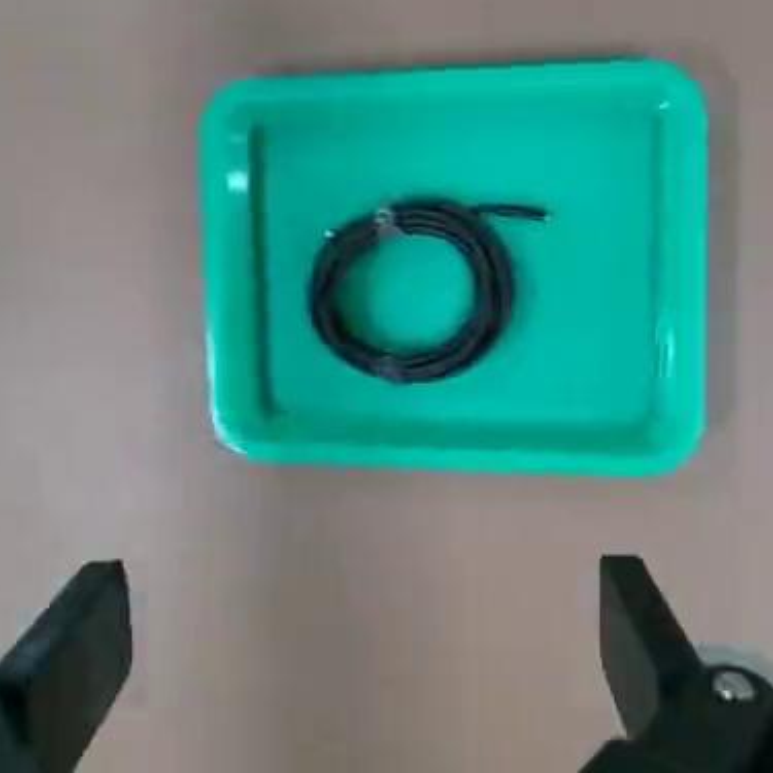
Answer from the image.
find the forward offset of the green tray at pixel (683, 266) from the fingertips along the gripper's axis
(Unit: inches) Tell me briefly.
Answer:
Around 14.1 in to go.
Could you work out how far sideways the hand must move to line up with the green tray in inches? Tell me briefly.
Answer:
Something like 7.0 in right.
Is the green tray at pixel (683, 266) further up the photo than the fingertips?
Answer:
Yes.
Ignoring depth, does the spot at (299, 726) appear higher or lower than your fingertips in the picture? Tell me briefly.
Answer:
The spot at (299, 726) is lower in the picture.
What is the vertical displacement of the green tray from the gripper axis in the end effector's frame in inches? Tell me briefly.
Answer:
Target offset 0.9 in up.
